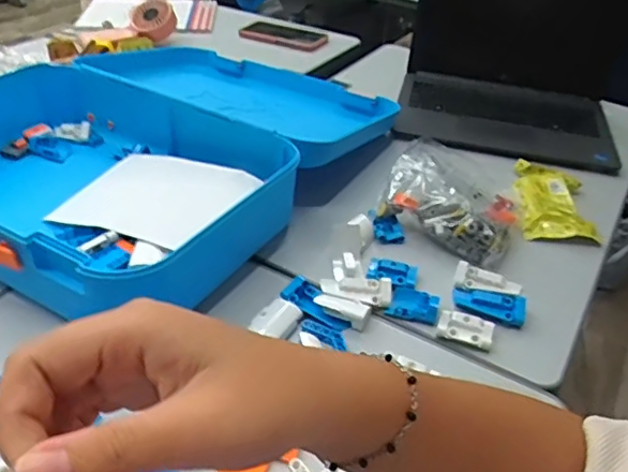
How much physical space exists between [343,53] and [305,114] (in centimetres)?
37.4

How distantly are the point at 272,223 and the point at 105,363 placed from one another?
0.461 metres

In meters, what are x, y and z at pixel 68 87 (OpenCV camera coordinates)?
(-0.313, -0.189, 0.769)

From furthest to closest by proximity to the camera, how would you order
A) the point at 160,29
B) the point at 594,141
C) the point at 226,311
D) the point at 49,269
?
the point at 160,29 > the point at 594,141 > the point at 226,311 > the point at 49,269

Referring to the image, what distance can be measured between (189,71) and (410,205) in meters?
0.443

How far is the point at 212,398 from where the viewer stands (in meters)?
0.188

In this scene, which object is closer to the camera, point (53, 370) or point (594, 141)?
point (53, 370)

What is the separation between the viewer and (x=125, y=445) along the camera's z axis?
0.575 feet

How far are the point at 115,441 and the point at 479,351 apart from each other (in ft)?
1.406

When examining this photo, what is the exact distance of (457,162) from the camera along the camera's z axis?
0.726 m

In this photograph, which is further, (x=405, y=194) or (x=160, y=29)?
(x=160, y=29)

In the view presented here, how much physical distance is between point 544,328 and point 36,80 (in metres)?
0.654

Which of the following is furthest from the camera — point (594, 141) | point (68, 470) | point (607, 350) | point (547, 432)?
point (607, 350)

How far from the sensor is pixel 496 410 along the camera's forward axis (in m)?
0.329

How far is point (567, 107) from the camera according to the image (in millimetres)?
934

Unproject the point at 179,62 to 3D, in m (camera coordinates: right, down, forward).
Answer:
(-0.204, -0.263, 0.919)

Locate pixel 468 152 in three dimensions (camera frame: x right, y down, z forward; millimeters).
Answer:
(212, -114, 829)

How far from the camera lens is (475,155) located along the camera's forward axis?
836mm

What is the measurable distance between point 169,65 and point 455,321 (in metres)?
0.578

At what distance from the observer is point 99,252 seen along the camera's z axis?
589mm

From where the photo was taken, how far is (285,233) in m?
0.670

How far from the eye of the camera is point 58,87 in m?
0.766

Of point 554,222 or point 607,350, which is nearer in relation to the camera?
point 554,222
